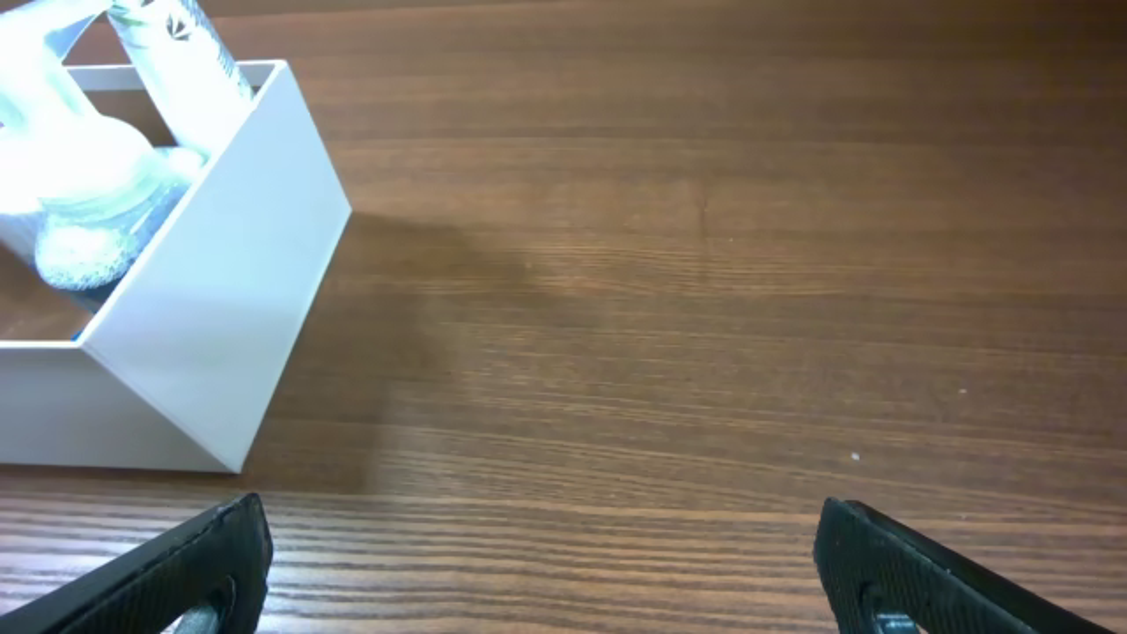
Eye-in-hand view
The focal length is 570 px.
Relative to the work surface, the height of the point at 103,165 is 12 cm.
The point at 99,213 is 11 cm above the work surface.
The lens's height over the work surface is 24 cm.
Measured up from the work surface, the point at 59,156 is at 13 cm.
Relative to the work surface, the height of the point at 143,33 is 15 cm.
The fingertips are 15 cm off the work surface.
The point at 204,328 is 6 cm above the work surface.
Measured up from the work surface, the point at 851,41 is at 0 cm.
